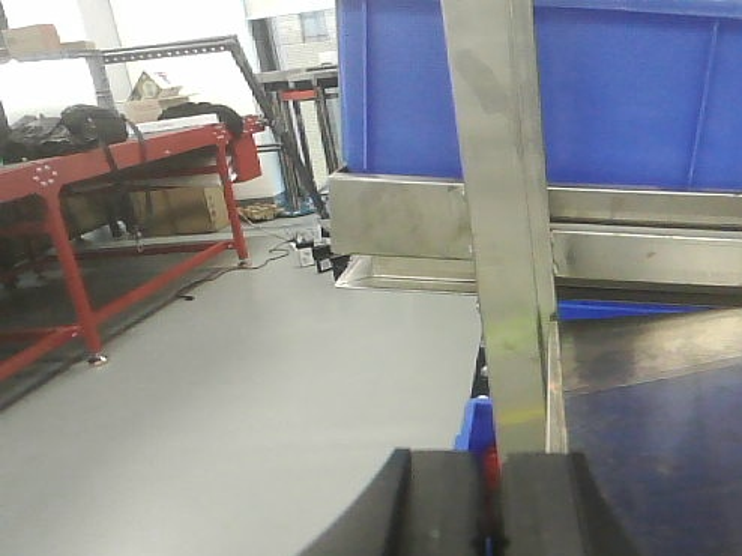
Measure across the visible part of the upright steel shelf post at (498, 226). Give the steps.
Actual size ≈ 6.1 cm
Edges: (472, 230), (548, 221)
Apparent size = sqrt((548 - 472)^2 + (230 - 221)^2) = 77 px
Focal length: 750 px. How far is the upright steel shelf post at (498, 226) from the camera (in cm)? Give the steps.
Depth = focal length * actual size / apparent size = 750 * 6.1 / 77 = 59.4 cm
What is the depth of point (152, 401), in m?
2.337
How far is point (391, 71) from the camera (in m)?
0.644
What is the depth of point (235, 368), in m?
2.547
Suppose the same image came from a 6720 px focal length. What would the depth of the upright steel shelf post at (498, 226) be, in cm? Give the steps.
Depth = focal length * actual size / apparent size = 6720 * 6.1 / 77 = 532.4 cm
